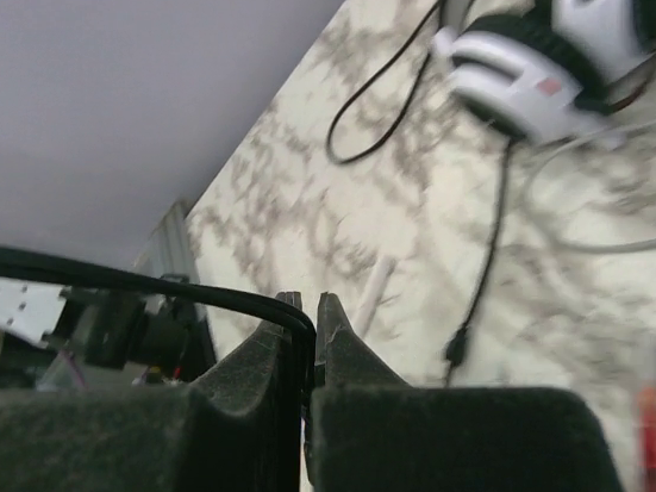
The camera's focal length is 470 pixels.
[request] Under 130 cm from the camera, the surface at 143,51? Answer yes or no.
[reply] yes
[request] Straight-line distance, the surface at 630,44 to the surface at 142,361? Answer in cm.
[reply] 53.3 cm
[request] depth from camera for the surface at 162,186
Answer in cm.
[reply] 76.5 cm
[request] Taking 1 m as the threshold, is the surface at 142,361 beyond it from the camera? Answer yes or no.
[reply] no
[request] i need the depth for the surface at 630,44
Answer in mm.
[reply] 254 mm
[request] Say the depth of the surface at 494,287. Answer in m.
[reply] 0.318 m
